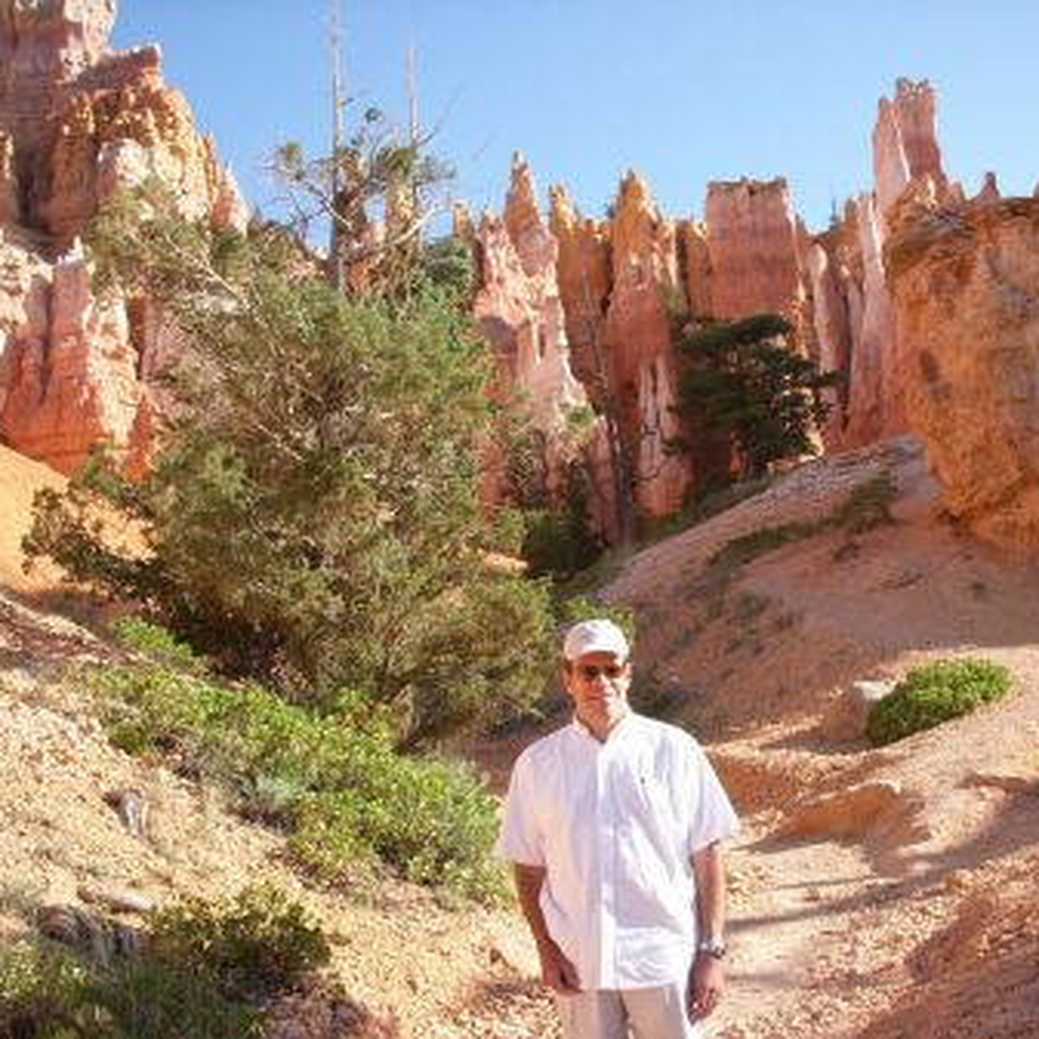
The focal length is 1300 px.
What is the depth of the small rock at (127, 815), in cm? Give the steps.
Opposite edges: (110, 790), (144, 835)
Real size ≈ 35.1 cm
Size in the image = √((144 - 110)² + (835 - 790)²) = 56 px
Depth = focal length × real size / size in the image = 1300 × 35.1 / 56 = 814.8 cm
